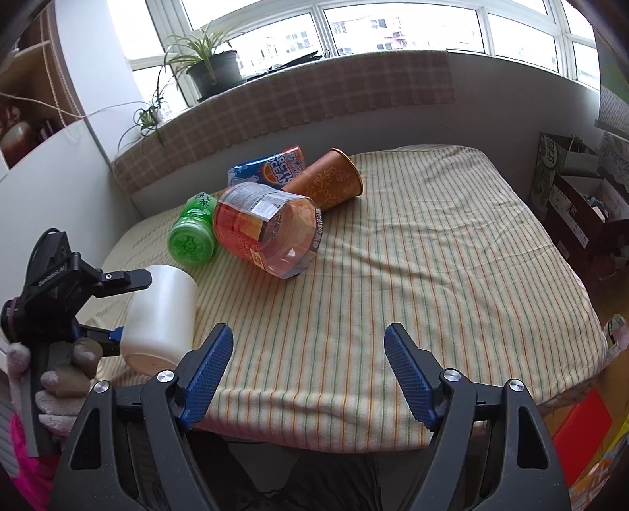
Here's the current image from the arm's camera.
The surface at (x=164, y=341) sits seventeen centimetres from the camera.
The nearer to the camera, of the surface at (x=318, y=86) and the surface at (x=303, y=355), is the surface at (x=303, y=355).
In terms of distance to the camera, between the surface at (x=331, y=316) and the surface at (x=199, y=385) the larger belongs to the surface at (x=331, y=316).
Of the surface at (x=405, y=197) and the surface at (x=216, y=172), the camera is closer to the surface at (x=405, y=197).
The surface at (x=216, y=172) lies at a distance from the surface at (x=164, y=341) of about forty-nine centimetres.
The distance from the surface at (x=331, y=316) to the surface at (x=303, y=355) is four centimetres.
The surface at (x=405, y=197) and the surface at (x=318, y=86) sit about thirty-one centimetres from each other.
